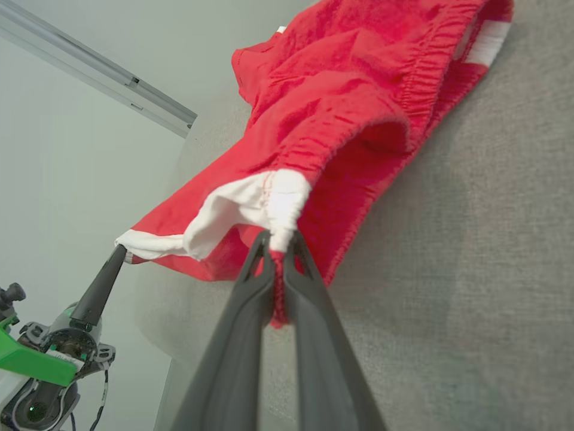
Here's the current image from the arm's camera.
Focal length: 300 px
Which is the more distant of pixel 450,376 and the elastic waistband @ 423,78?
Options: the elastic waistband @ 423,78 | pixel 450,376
the elastic waistband @ 423,78
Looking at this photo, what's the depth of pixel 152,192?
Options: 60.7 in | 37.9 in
37.9 in
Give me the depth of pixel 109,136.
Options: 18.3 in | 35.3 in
35.3 in
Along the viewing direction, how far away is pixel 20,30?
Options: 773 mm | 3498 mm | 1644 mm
773 mm
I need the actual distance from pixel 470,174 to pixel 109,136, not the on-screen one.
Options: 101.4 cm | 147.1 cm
101.4 cm
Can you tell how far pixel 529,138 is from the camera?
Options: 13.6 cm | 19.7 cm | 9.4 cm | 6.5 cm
13.6 cm
